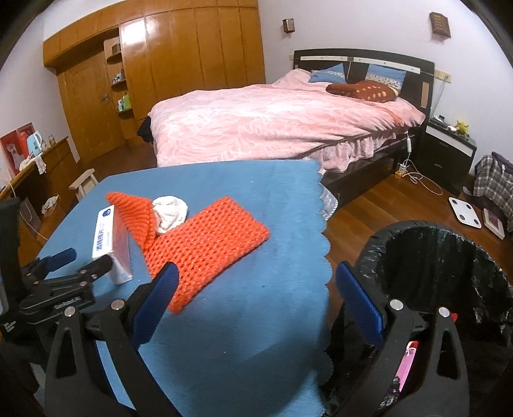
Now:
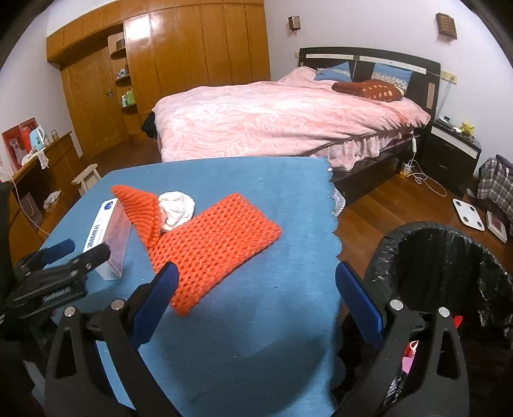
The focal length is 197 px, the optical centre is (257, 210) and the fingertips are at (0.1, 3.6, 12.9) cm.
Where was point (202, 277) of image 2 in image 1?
[193, 276]
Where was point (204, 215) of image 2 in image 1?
[196, 218]
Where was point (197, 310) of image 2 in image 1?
[189, 308]
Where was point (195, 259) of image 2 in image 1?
[187, 259]
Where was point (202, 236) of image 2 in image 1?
[194, 238]
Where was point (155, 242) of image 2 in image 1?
[151, 244]
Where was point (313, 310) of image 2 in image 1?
[300, 308]
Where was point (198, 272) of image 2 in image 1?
[190, 272]
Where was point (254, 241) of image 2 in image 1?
[242, 242]
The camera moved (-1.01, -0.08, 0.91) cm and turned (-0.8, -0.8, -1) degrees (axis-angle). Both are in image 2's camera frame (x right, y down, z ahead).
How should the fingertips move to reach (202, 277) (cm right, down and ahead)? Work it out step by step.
Match in image 1: (193, 276)
Lens distortion: small
Without the rotation = (193, 276) rotated by (0.8, 0.8, 1) degrees = (195, 272)
Parallax in x = 195 − 202 = -7 px, too small to triangulate
Depth ≈ 17.5 cm
Right of the camera ≈ -5.3 cm
Down from the camera ≈ 6.3 cm
From the fingertips = (right, down, depth) − fingertips = (-5.3, 6.3, 17.5) − (0.1, 3.6, 12.9) = (-5.4, 2.7, 4.6) cm
Would closing now pinch that exact spot? no
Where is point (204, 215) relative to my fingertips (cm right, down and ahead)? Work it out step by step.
Match in image 1: (196, 218)
Lens distortion: small
Without the rotation = (196, 218) rotated by (0.8, 0.8, 1) degrees = (199, 214)
Parallax in x = 199 − 204 = -5 px, too small to triangulate
Depth ≈ 23.5 cm
Right of the camera ≈ -6.5 cm
Down from the camera ≈ 0.5 cm
From the fingertips = (right, down, depth) − fingertips = (-6.5, 0.5, 23.5) − (0.1, 3.6, 12.9) = (-6.6, -3.1, 10.6) cm
Would closing now pinch that exact spot? no
